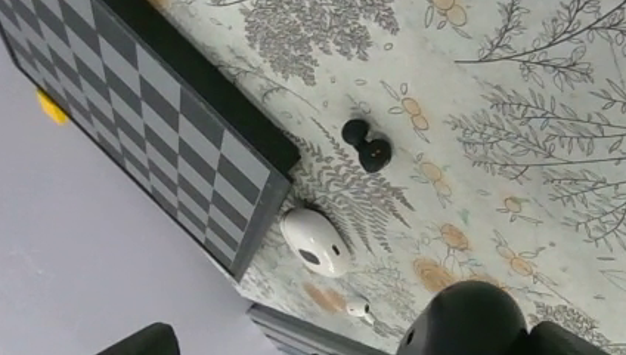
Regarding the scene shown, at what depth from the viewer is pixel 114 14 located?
375mm

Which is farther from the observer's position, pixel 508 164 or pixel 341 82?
pixel 341 82

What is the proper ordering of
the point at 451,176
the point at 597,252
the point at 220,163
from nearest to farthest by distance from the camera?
the point at 597,252, the point at 451,176, the point at 220,163

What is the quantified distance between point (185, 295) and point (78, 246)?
5.64 inches

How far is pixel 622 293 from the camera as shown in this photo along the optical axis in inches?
9.75

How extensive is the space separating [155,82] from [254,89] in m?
0.076

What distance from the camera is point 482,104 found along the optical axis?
236 millimetres

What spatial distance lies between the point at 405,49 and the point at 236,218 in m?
0.272

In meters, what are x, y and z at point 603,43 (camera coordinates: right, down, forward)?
(0.082, -0.038, 0.181)

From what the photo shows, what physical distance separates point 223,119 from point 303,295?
27.1 cm

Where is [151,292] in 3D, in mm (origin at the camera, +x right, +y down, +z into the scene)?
(-200, 143, 797)

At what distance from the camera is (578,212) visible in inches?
9.23

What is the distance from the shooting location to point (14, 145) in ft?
2.386

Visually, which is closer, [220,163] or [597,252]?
[597,252]

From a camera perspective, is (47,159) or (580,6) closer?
(580,6)

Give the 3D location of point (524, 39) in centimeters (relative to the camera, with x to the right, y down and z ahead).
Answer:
(6.6, -4.3, 20.1)

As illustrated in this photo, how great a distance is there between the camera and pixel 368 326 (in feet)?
1.694

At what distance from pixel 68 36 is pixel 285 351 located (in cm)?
52.4

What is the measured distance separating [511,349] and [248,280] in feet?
1.954

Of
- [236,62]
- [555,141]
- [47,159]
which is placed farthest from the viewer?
[47,159]

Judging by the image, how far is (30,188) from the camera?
2.405 feet

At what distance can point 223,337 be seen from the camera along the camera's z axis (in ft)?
2.769

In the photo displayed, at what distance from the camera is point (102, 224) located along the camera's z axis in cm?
77.1
